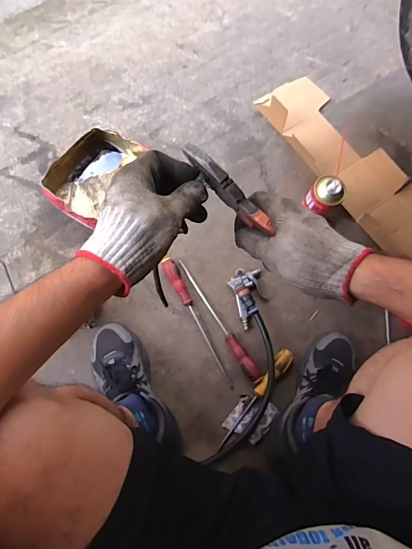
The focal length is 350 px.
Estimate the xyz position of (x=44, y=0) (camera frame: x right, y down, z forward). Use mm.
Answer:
(-619, -1051, 1335)

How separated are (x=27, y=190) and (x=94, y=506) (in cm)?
81.3

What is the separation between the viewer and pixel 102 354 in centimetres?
70.6

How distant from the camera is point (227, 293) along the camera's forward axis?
79.2cm

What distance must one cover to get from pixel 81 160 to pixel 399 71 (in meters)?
0.884

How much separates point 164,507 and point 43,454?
164 mm

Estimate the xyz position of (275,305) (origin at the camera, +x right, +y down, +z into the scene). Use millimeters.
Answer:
(157, 69, 785)

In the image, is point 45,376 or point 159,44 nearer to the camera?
point 45,376

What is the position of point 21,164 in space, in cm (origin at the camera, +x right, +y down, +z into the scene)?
(-48.7, -29.1, 92.0)

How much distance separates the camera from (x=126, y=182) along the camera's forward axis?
298 mm

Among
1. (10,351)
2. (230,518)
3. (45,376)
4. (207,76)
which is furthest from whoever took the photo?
(207,76)

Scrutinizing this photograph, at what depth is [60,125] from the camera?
0.961m

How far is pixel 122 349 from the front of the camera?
70.0 centimetres

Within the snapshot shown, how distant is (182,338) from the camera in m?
0.772

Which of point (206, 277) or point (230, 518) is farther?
point (206, 277)

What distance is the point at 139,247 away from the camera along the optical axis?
0.288 meters

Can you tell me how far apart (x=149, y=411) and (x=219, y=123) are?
2.403 feet

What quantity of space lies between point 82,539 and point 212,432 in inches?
18.77

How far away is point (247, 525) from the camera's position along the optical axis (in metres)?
0.420

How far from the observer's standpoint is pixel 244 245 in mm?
351

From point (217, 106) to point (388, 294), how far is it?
32.74 inches

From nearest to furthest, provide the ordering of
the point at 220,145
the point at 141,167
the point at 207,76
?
the point at 141,167 → the point at 220,145 → the point at 207,76

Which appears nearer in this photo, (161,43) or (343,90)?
(343,90)
